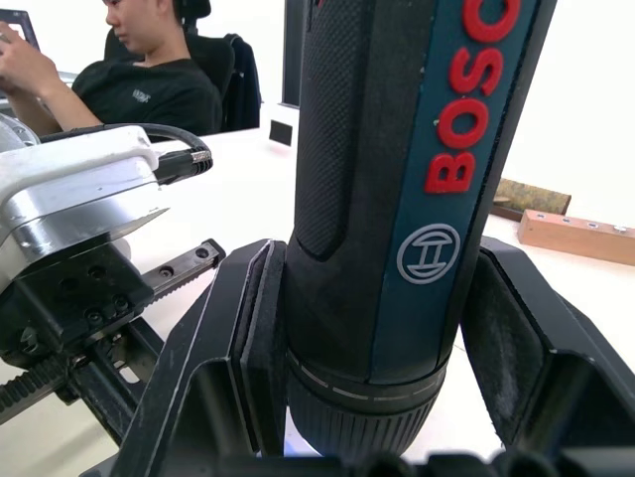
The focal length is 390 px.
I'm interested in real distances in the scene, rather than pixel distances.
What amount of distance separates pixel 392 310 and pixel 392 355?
11 mm

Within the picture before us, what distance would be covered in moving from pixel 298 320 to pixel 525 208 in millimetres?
530

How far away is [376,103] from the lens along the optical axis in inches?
2.24

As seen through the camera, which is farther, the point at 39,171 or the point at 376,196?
the point at 39,171

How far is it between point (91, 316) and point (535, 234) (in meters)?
0.46

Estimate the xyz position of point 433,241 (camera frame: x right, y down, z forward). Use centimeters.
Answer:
(1.9, 0.1, 6.3)

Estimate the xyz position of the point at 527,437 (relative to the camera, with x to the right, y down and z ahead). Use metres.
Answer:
(0.035, 0.034, 0.064)

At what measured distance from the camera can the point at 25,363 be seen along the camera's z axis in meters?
0.14

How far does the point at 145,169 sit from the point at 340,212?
0.08 m

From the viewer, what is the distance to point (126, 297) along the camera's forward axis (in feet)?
0.46

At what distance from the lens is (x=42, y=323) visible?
0.13m

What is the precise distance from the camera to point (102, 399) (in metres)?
0.14

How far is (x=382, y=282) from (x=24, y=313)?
0.12 metres

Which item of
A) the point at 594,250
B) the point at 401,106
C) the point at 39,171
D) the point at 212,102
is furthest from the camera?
the point at 212,102

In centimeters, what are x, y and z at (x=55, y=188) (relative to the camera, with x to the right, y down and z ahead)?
(-7.1, -1.2, 10.7)

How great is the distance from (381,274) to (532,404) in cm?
3.2

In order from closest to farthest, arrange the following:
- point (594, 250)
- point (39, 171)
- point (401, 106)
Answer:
point (401, 106), point (39, 171), point (594, 250)

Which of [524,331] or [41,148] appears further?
[41,148]

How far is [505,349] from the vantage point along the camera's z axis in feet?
0.22

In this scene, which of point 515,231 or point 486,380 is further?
point 515,231

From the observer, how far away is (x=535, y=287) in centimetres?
6.8

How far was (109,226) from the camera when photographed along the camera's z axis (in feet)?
0.37

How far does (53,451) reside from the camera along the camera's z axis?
0.593 ft
